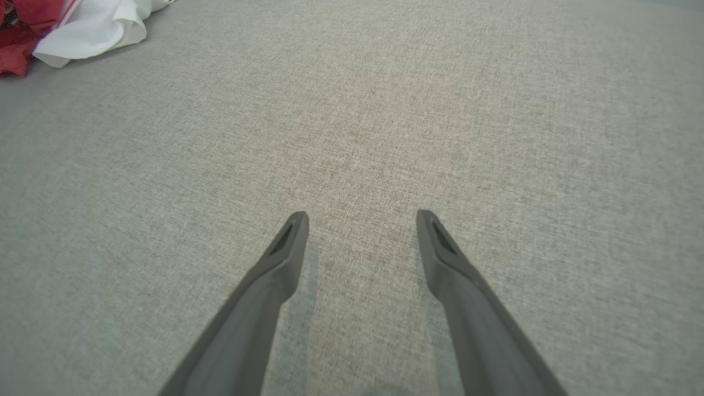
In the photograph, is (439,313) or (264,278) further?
(439,313)

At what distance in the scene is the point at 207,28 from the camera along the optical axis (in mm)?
246

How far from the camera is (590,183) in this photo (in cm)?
11.8

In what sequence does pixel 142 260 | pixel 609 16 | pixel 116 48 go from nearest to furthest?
pixel 142 260, pixel 609 16, pixel 116 48

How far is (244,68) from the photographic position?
19.9 cm

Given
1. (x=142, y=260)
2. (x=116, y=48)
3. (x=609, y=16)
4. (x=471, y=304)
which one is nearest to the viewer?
(x=471, y=304)

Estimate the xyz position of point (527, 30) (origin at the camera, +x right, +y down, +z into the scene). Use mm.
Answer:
(126, -119, 189)

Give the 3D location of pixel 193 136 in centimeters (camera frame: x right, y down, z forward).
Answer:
(-9.8, -3.7, 16.7)

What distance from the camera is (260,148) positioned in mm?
154

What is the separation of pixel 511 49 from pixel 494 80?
0.04 m

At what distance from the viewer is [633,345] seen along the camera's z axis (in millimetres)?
88

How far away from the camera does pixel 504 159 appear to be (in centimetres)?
13.0

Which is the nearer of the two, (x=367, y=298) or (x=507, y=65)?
(x=367, y=298)

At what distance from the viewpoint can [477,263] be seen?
0.11 meters

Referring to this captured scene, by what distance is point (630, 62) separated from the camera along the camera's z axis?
16.1 cm

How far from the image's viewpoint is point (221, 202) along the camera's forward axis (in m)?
0.14

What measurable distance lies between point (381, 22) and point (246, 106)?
129 mm

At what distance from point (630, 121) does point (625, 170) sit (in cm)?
3.6

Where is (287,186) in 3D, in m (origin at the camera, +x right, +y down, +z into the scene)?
(-0.032, -0.005, 0.138)

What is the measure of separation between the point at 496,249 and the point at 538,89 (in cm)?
10.6

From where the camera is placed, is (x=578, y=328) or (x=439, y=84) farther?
(x=439, y=84)

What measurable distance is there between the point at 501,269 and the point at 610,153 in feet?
0.28

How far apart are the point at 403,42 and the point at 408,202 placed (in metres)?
0.13
